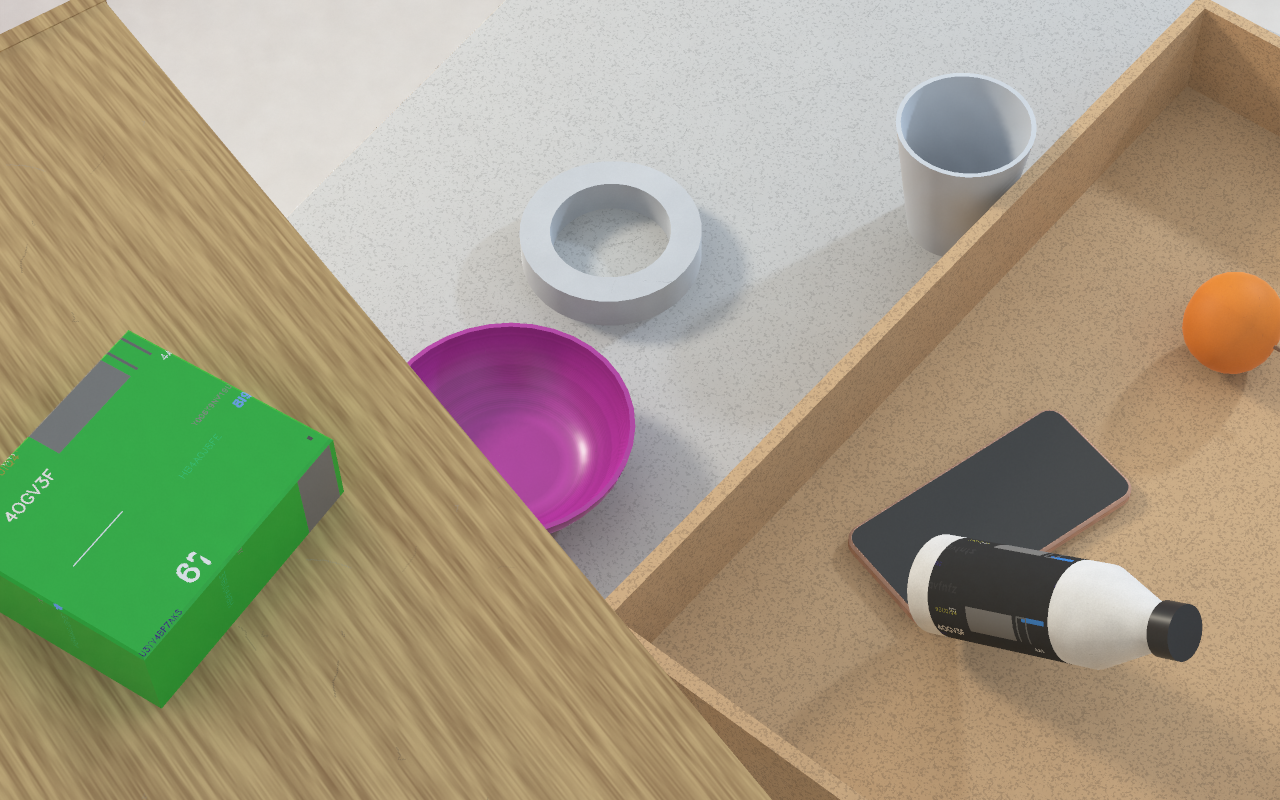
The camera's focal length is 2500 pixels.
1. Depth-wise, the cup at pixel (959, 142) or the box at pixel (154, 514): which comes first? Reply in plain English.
The box is closer.
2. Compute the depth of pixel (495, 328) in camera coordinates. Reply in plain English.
It's 1.50 m away.
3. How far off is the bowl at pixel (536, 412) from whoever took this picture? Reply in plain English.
Somewhere near 1.51 m.
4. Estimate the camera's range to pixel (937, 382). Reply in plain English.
Roughly 1.51 m.
